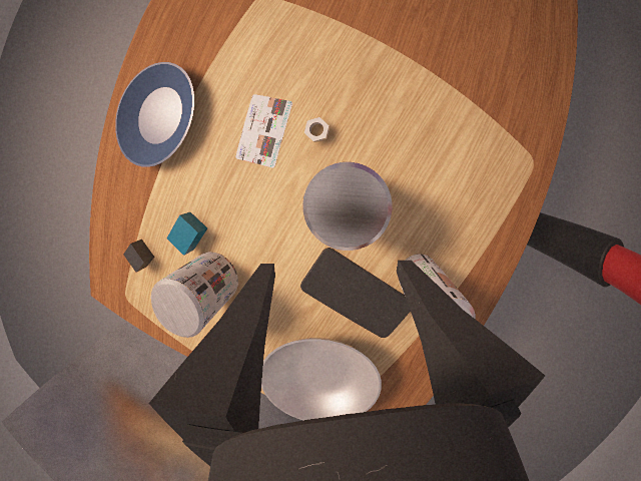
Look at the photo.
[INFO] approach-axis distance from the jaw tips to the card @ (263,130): 23.0 centimetres
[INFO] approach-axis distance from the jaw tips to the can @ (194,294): 9.7 centimetres
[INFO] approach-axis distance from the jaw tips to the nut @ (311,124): 21.4 centimetres
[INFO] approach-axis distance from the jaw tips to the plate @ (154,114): 25.9 centimetres
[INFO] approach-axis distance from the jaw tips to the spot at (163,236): 22.0 centimetres
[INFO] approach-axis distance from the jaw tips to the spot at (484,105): 20.6 centimetres
